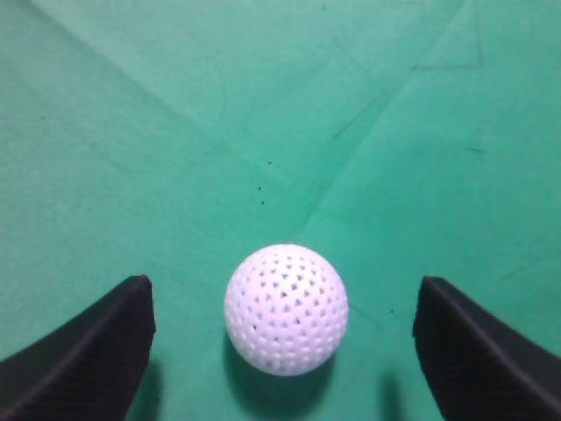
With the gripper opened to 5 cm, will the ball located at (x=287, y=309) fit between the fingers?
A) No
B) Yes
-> B
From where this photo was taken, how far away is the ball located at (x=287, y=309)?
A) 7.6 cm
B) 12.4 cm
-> B
